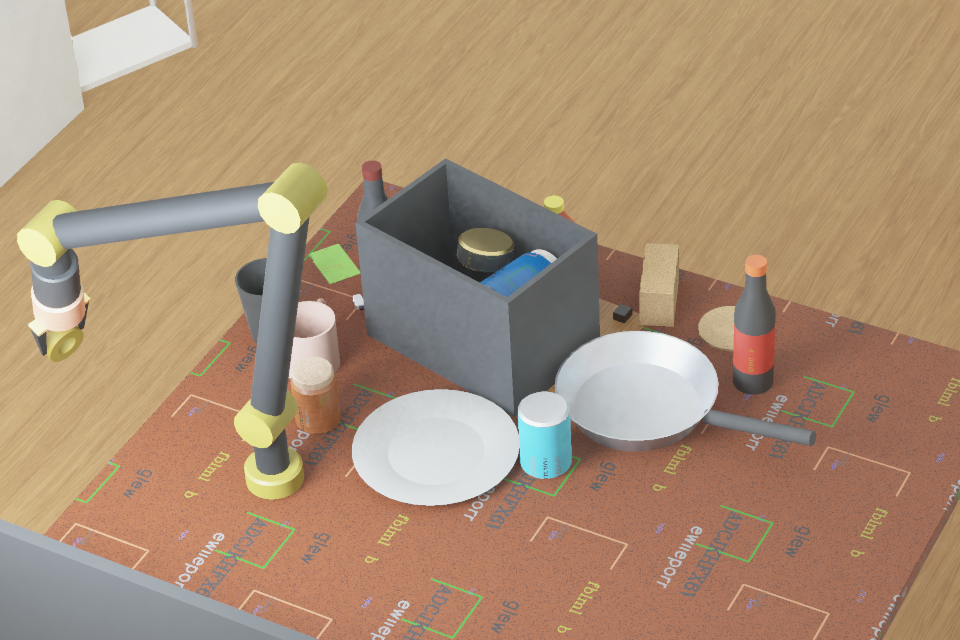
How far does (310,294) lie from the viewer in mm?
4013

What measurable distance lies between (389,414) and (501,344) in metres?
0.210

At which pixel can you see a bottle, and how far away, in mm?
(754, 332), 3707 mm

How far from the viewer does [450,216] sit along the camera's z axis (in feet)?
12.973

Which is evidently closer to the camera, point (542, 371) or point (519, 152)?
point (542, 371)

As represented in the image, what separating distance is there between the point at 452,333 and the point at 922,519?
0.735 metres

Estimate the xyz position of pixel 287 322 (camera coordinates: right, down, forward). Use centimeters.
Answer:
(-25.9, 0.3, 344.4)

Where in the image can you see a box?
(659, 284)

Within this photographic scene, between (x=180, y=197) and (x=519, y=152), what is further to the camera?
(x=519, y=152)

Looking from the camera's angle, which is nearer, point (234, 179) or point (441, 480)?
point (441, 480)

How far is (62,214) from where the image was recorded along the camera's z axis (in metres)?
3.483

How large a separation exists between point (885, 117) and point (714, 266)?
2.015ft

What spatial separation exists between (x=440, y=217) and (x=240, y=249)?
4.261 ft

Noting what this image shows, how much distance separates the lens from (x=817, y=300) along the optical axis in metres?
4.957

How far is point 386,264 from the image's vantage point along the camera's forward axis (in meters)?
3.792

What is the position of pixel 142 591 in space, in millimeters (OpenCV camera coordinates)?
(-441, 355, 3337)

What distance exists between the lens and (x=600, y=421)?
12.311ft

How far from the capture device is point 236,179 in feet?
17.530

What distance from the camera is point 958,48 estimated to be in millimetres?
5574
